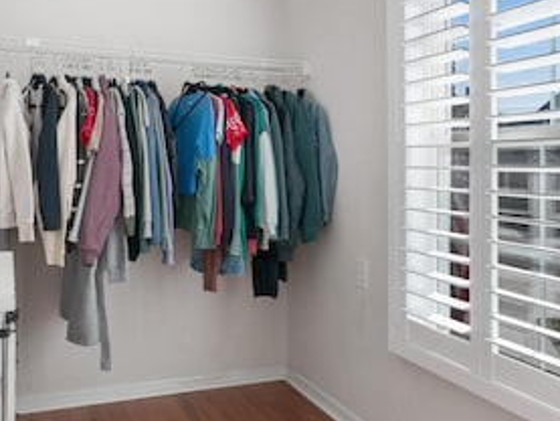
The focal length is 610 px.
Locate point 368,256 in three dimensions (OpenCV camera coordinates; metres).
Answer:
(0.40, 0.20, 2.76)

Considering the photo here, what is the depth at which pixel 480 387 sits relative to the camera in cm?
202

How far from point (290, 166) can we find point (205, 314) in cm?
103

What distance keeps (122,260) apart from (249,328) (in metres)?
1.04

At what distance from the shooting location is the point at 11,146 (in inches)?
100

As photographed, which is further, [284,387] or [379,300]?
[284,387]

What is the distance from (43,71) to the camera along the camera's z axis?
2.98m

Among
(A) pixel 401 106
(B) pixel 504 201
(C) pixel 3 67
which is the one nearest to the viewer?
(B) pixel 504 201

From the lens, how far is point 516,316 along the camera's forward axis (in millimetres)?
1946

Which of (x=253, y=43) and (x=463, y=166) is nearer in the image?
(x=463, y=166)

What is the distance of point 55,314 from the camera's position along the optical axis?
10.2 ft

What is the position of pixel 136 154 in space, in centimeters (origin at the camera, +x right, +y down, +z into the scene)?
(-66, -26, 275)

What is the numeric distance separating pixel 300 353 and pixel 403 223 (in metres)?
1.33

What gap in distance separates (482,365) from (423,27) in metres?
1.23

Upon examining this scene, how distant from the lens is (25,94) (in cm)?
270

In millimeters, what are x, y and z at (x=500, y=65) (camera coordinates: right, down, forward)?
(679, -449, 1848)

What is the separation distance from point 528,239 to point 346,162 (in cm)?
118

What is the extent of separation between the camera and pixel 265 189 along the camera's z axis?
2.90 meters

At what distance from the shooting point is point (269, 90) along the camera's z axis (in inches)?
123

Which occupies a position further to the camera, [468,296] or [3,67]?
[3,67]

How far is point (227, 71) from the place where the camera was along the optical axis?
332 centimetres

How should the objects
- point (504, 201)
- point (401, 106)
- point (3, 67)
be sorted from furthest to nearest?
point (3, 67) > point (401, 106) > point (504, 201)

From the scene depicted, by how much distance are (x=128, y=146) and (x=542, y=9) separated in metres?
1.79
